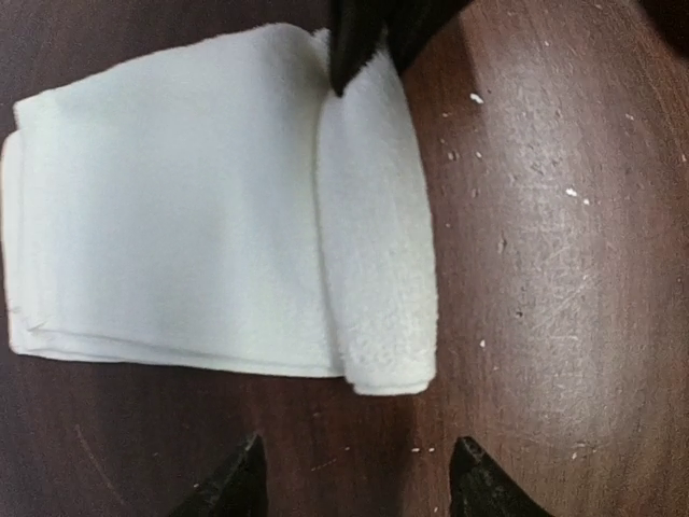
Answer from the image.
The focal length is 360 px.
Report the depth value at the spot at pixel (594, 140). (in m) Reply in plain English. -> Seen from the camera, the spot at pixel (594, 140) lies at a depth of 0.116 m.
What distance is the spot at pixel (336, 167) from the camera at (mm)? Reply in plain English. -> From the viewpoint of this photo, the spot at pixel (336, 167) is 105 mm away.
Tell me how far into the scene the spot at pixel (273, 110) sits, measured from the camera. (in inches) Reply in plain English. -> Relative to the camera, the spot at pixel (273, 110) sits at a depth of 4.9 in.
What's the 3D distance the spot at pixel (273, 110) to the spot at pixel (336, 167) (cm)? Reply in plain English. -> The distance from the spot at pixel (273, 110) to the spot at pixel (336, 167) is 4.2 cm.
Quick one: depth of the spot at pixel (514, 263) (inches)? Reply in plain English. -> The distance between the lens and the spot at pixel (514, 263) is 4.7 in.
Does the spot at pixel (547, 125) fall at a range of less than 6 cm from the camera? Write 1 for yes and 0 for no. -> 0
